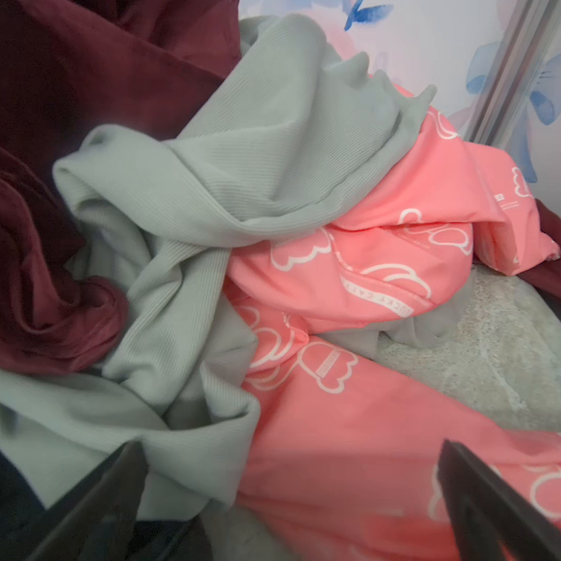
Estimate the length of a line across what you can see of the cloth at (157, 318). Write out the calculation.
Actual size ≈ 23.0 cm
Edges: (10, 459), (397, 92)
Apparent size = sqrt((397 - 10)^2 + (459 - 92)^2) = 533 px
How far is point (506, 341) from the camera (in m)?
0.23
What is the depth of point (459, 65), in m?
0.37
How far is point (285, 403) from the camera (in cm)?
14.8
